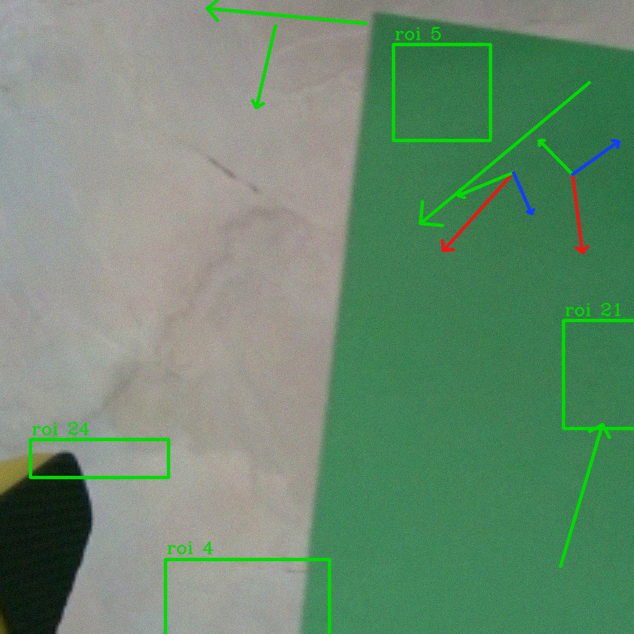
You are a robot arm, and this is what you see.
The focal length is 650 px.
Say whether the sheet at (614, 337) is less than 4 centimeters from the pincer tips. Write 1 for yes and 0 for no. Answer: 0
